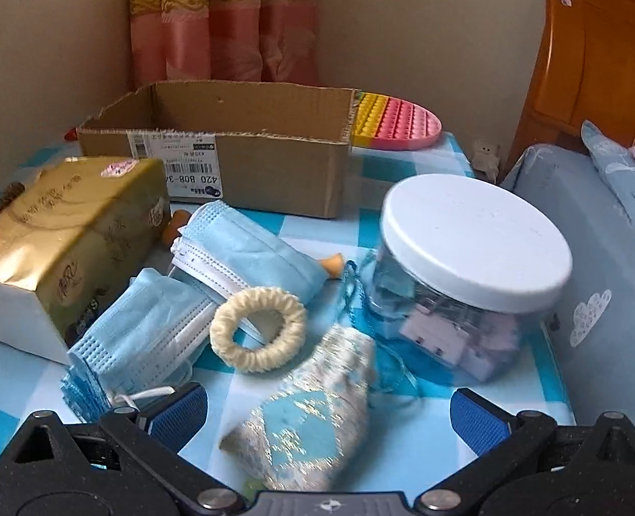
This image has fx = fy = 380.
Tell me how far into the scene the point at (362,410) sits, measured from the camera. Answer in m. Approximately 0.127 m
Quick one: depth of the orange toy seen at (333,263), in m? Approximately 0.231 m
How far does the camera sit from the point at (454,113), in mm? Approximately 1097 mm
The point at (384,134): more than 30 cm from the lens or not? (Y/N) Y
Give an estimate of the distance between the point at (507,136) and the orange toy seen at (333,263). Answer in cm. Approximately 114.9 cm
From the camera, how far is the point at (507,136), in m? Approximately 1.106 m
